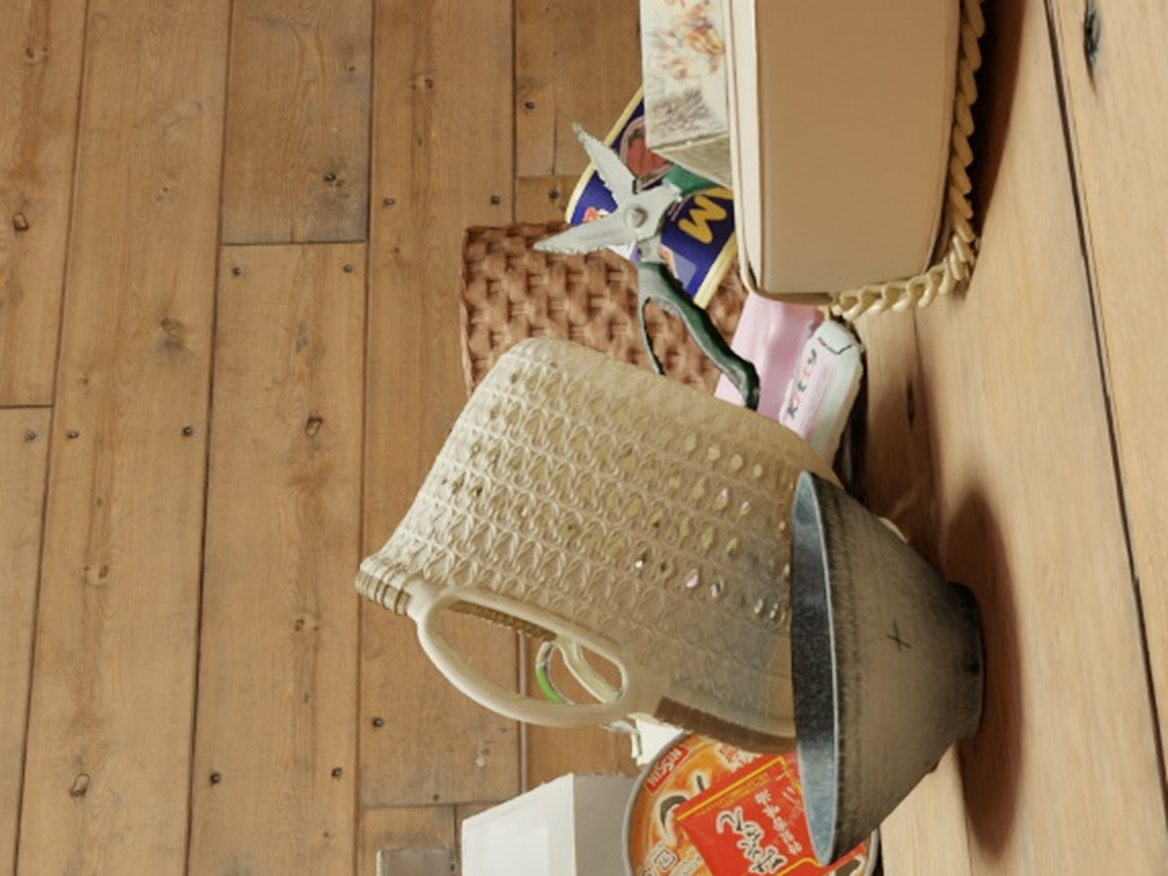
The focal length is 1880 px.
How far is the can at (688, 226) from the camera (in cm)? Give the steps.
Endpoints: (582, 173), (734, 268)
True size: about 10.0 cm
Size in the image = sqrt((734 - 582)^2 + (268 - 173)^2) = 179 px
Depth = focal length * true size / size in the image = 1880 * 10.0 / 179 = 105.0 cm
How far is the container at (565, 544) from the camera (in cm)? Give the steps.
Endpoints: (356, 574), (790, 630)
True size: about 18.9 cm
Size in the image = sqrt((790 - 356)^2 + (630 - 574)^2) = 438 px
Depth = focal length * true size / size in the image = 1880 * 18.9 / 438 = 81.1 cm
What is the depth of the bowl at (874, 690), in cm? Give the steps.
Endpoints: (817, 475), (834, 862)
True size: about 13.5 cm
Size in the image = sqrt((834 - 817)^2 + (862 - 475)^2) = 387 px
Depth = focal length * true size / size in the image = 1880 * 13.5 / 387 = 65.6 cm
